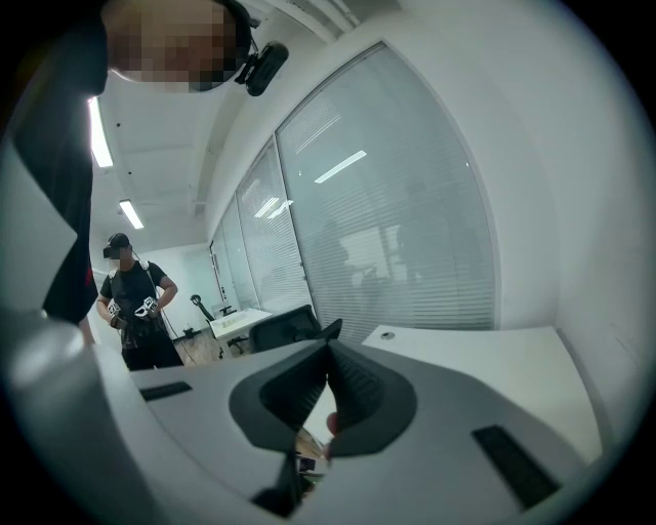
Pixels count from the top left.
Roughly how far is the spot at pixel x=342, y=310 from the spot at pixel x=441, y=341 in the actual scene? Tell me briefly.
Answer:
Straight line: 58.2 centimeters.
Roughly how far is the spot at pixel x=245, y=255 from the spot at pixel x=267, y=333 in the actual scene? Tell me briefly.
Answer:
Straight line: 152.1 centimeters.
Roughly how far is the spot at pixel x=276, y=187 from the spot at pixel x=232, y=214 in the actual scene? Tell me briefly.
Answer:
Straight line: 125.4 centimeters.
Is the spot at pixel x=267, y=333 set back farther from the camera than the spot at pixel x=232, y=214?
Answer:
No.
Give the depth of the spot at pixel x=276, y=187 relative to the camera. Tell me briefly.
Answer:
Maybe 116.3 centimeters.
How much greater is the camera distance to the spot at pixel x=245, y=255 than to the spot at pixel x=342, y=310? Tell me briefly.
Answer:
by 87.2 centimeters
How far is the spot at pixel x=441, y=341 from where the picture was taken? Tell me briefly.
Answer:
About 50.3 centimeters from the camera.
